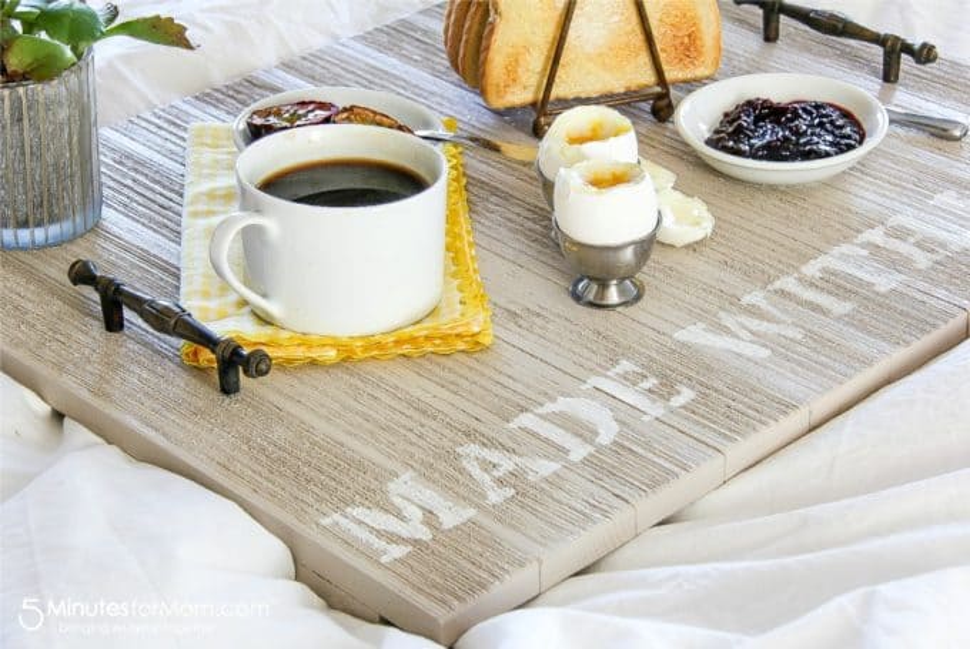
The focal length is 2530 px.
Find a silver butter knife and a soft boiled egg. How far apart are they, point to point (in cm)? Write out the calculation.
Silver butter knife: at (484, 143), depth: about 120.8 cm
Soft boiled egg: at (605, 201), depth: about 107.3 cm
Gap in the image plane: about 6.2 cm
Depth gap = 120.8 - 107.3 = 13.5 cm
Straight-line distance = sqrt(gap in the image plane^2 + depth gap^2) = sqrt(6.2^2 + 13.5^2) = 14.9 cm
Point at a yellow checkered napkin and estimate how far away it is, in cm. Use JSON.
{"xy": [295, 347], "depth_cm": 106.2}
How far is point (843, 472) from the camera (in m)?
1.02
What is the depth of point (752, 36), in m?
1.35
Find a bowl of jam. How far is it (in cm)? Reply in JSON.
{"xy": [780, 126], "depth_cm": 120.7}
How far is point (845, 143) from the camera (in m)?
1.20
